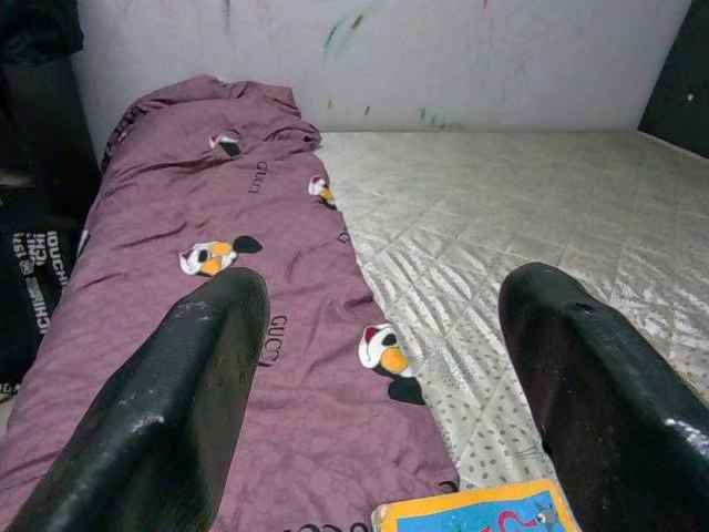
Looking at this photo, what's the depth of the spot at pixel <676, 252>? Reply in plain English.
Along the camera's viewing axis, the spot at pixel <676, 252> is 905 millimeters out.

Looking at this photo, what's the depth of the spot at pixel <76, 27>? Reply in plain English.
Along the camera's viewing axis, the spot at pixel <76, 27> is 912 millimeters out.

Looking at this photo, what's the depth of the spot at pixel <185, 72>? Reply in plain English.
Along the camera's viewing axis, the spot at pixel <185, 72> is 1205 millimeters out.

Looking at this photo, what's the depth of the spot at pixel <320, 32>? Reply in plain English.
Along the camera's viewing axis, the spot at pixel <320, 32> is 1238 millimeters out.

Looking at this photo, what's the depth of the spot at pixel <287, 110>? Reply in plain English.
Along the camera's viewing axis, the spot at pixel <287, 110> is 1220 millimeters out.

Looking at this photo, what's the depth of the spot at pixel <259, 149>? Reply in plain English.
Along the camera's viewing axis, the spot at pixel <259, 149> is 1072 millimeters out.

